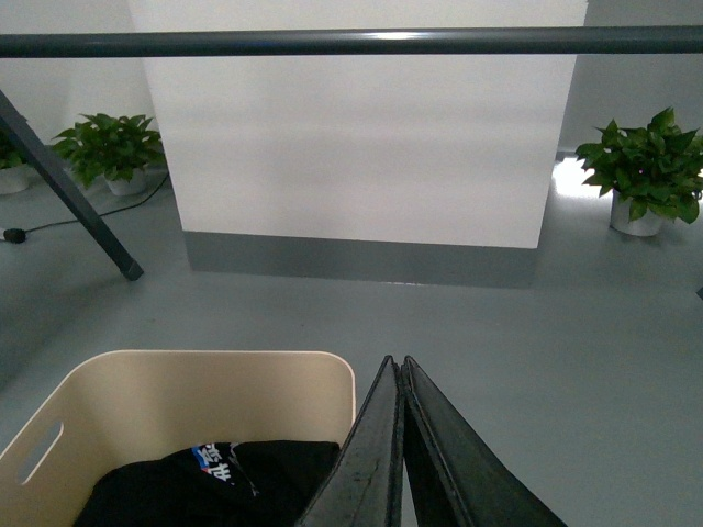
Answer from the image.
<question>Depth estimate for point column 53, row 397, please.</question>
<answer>50.8 centimetres</answer>
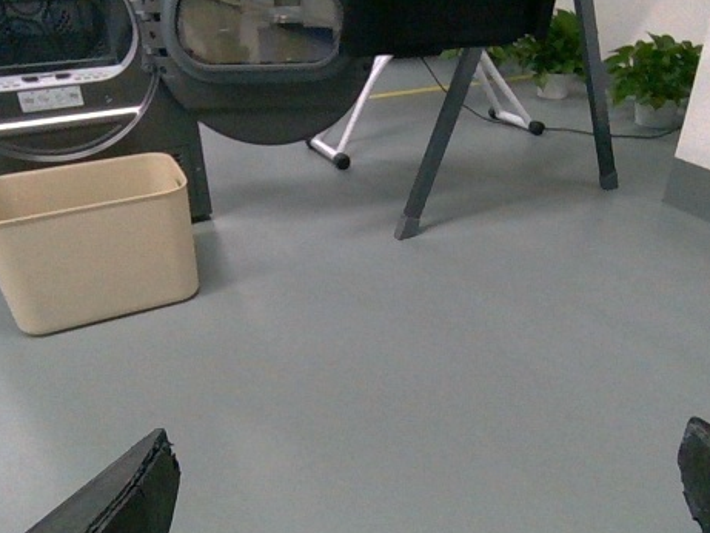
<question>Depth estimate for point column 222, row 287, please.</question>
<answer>128.2 centimetres</answer>
